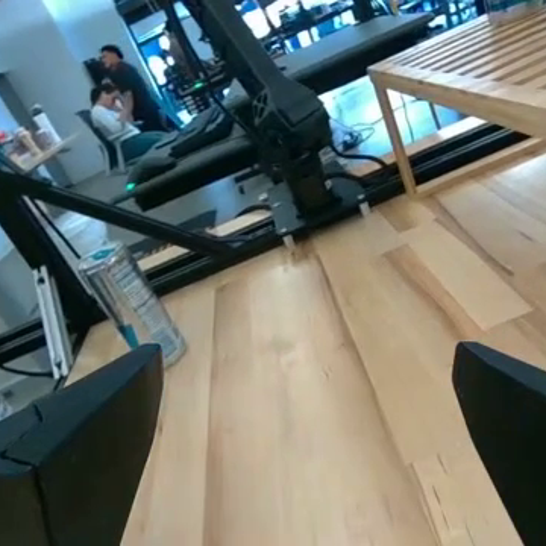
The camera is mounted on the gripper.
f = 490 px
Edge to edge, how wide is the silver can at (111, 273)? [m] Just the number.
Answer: 0.047
